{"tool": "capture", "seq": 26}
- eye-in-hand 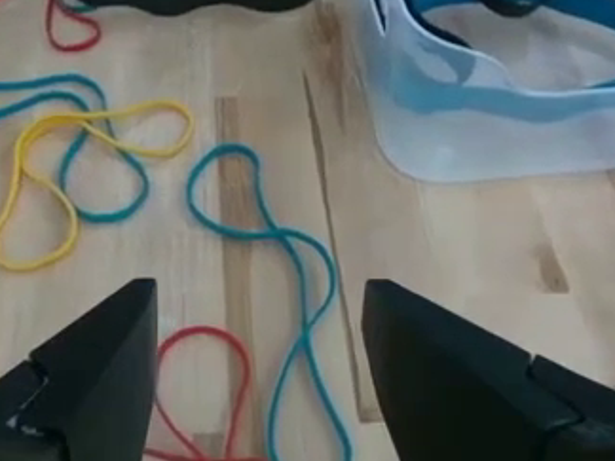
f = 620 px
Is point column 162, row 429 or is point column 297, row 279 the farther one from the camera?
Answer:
Point column 297, row 279
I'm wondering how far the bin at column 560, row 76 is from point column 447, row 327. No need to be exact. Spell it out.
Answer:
Two hundred fifty-eight millimetres
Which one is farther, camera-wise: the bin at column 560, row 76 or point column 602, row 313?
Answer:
The bin at column 560, row 76
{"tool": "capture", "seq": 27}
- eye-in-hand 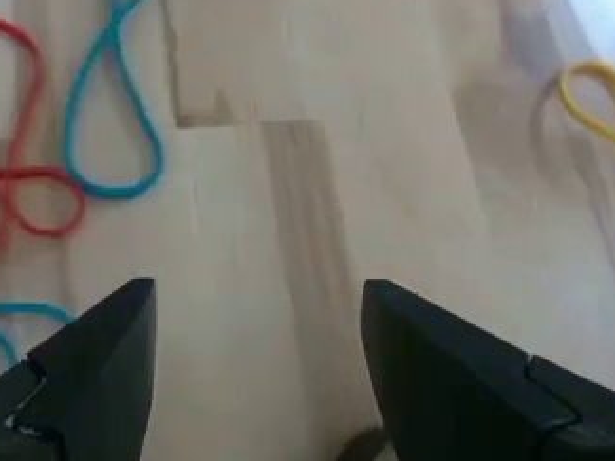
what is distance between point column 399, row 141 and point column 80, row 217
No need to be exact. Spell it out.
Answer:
Ninety-seven millimetres
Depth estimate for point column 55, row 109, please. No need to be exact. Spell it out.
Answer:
One hundred sixty-four millimetres
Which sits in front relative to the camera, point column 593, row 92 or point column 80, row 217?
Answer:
Point column 80, row 217
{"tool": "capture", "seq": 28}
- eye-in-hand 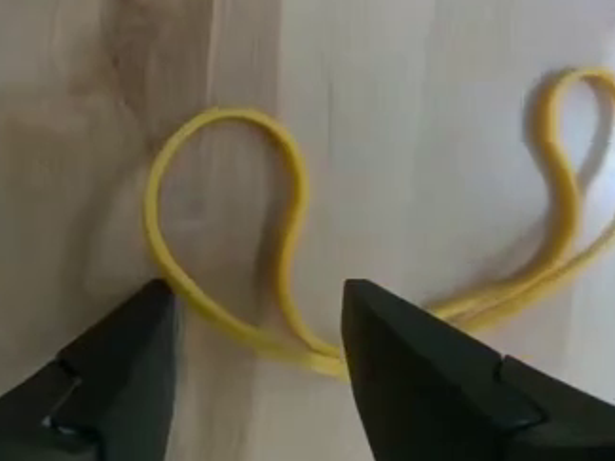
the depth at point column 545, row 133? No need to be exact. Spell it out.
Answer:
One hundred thirty-nine millimetres
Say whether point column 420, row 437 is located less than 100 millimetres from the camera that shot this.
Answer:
Yes
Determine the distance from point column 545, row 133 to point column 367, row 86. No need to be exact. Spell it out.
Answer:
Forty-four millimetres
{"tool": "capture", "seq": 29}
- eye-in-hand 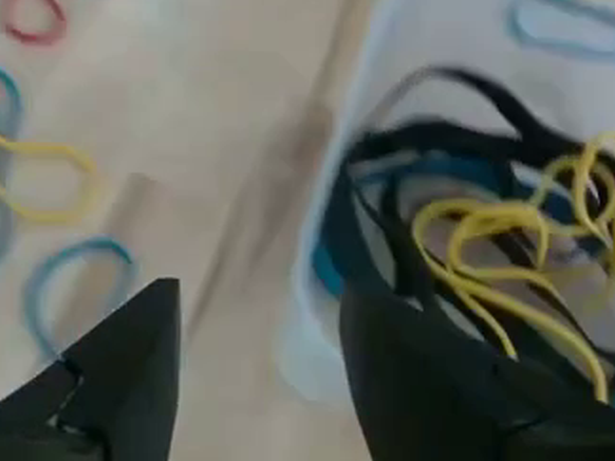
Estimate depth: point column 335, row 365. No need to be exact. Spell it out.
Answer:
Two hundred thirty millimetres
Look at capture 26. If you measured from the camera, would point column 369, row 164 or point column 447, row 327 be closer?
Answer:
Point column 447, row 327
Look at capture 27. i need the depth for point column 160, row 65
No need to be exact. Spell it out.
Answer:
One hundred seventy-seven millimetres
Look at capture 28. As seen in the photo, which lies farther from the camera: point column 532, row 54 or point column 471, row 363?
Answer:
Point column 532, row 54
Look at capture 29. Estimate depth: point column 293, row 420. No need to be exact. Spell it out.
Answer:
Two hundred nineteen millimetres
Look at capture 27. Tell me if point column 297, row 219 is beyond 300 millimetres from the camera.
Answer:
No
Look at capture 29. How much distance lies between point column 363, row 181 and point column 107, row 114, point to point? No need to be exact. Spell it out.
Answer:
One hundred eight millimetres
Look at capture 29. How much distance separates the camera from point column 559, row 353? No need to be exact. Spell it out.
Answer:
Two hundred eighteen millimetres
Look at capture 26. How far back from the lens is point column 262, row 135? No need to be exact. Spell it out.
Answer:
Two hundred eighty-one millimetres
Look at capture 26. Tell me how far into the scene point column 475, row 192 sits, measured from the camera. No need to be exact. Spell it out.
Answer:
Two hundred seventy-four millimetres
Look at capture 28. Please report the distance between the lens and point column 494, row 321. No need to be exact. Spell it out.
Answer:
One hundred forty millimetres
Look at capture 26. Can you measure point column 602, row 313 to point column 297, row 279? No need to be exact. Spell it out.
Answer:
One hundred thirteen millimetres
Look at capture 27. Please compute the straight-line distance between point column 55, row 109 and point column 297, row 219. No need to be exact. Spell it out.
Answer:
Seventy-four millimetres
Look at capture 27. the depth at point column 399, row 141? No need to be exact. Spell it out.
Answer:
One hundred ninety-one millimetres
